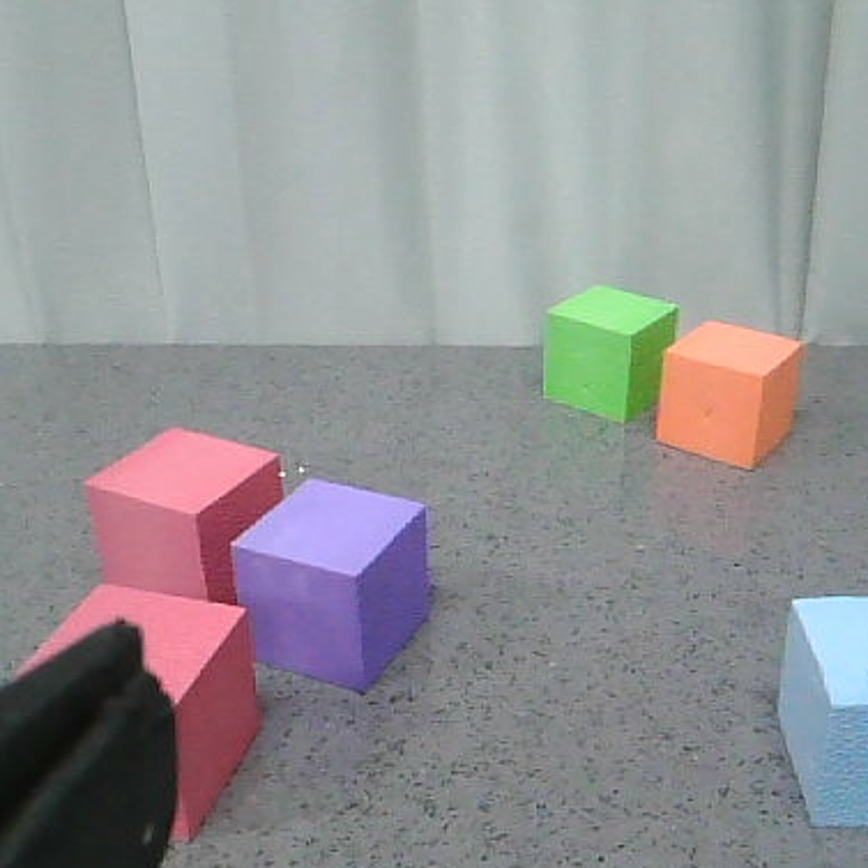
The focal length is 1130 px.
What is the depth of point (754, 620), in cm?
52.6
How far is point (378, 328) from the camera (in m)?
0.797
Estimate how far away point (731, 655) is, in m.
0.505
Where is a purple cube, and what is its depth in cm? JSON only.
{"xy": [332, 565], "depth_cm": 45.3}
